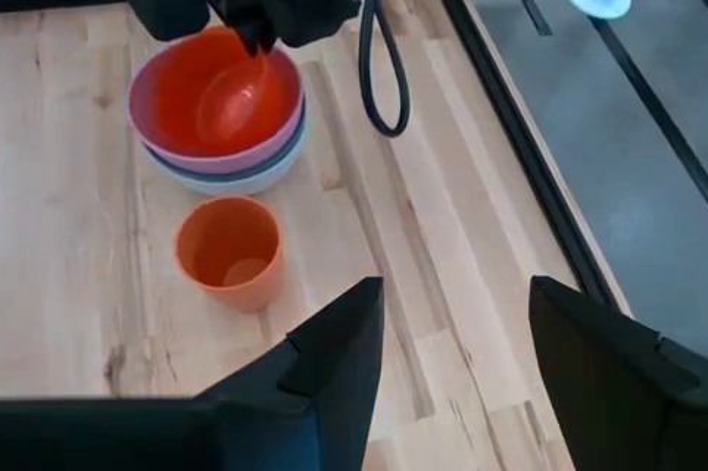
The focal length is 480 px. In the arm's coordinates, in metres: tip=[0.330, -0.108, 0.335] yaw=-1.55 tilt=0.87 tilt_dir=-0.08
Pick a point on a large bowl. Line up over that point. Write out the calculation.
Large bowl: at (243, 183)
Spot straight below the gripper: (383, 431)
Error right in the picture ≈ -0.136 m
Error up in the picture ≈ 0.196 m
Picture right, in the arm's axes = (cos(yaw), sin(yaw)) = (cos(-1.55), sin(-1.55)) = (0.021, -1.000)
Picture up, in the arm's axes = (-sin(yaw), cos(yaw)) = (1.000, 0.021)
Move = error right * picture right + error up * picture up = -0.136 * (0.021, -1.000) + 0.196 * (1.000, 0.021) = (0.193, 0.140) m
Target = tip + move = (0.330, -0.108) + (0.193, 0.140) = (0.523, 0.032) m
Length of the move = sqrt(0.193^2 + 0.140^2) = 0.238 m
Already lined up (within 0.02 m)? 0.238 >= 0.02, so no
